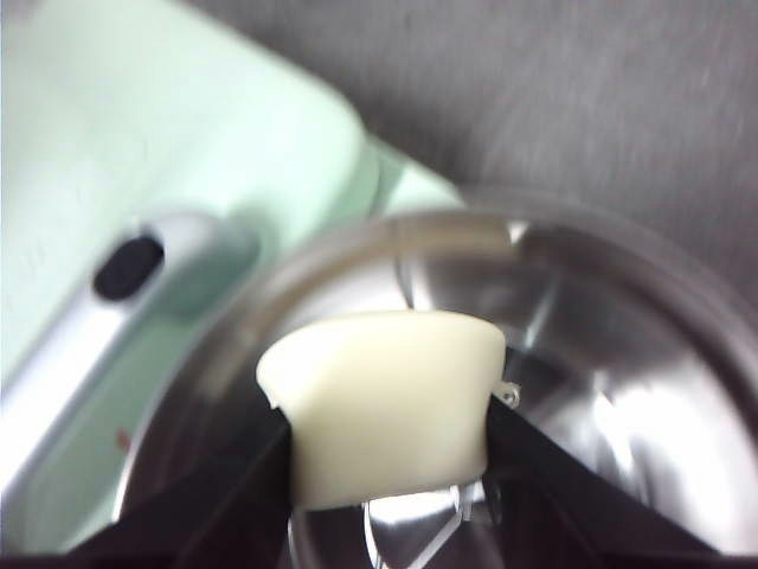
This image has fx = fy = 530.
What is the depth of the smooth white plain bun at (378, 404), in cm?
11.1
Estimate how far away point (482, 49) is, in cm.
28.6
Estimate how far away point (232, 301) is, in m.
0.12
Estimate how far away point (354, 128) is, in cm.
19.7
